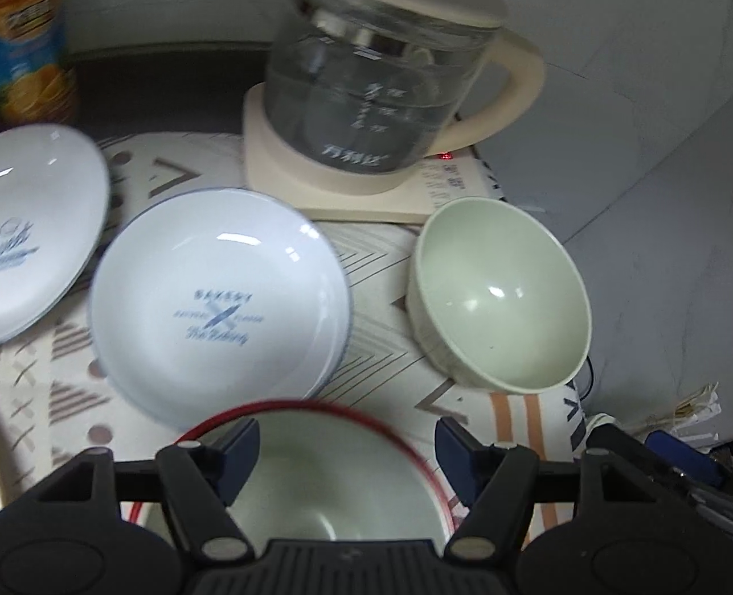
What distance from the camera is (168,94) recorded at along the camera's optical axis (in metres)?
0.345

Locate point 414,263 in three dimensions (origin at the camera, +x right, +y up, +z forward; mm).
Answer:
(31, 22, 268)

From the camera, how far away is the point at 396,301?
13.15 inches

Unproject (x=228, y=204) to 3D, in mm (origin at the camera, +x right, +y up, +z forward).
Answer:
(-100, 69, 294)

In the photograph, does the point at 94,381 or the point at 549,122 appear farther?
the point at 549,122

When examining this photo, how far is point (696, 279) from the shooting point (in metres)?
0.659

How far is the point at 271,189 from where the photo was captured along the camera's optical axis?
1.036 feet

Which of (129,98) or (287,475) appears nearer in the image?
(287,475)

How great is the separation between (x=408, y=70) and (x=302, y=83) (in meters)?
0.070

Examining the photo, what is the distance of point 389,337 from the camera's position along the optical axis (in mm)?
320

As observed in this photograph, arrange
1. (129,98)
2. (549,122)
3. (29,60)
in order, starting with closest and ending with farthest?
(29,60) < (129,98) < (549,122)

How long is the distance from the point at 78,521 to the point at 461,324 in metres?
0.319

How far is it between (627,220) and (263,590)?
3.271ft

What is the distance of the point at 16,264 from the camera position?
0.245 meters

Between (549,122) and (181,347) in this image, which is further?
(549,122)

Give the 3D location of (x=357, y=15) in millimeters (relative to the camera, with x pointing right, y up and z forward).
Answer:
(-3, 159, 200)

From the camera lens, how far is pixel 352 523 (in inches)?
8.87

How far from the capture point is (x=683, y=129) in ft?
1.979

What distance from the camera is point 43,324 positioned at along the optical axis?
0.781ft

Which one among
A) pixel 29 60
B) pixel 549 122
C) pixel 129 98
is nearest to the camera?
pixel 29 60

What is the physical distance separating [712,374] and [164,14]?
3.339ft

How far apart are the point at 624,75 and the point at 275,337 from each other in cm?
60.0
